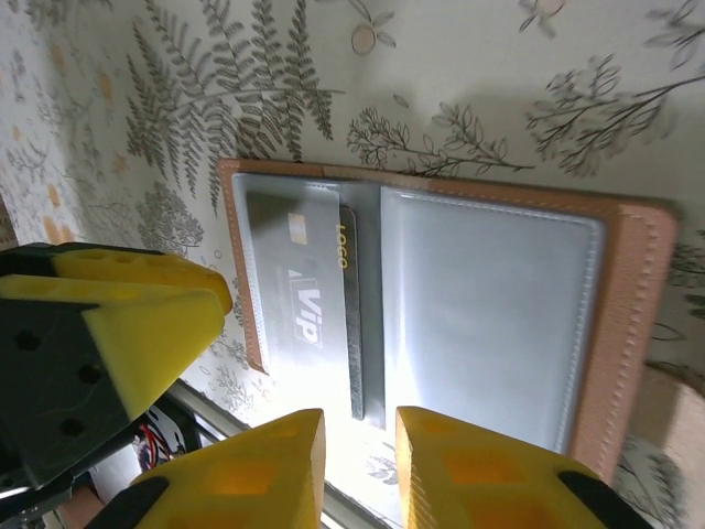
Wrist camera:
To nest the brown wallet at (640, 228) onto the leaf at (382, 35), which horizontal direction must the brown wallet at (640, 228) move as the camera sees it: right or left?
left
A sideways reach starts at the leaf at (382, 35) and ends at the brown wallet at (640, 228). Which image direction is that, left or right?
right
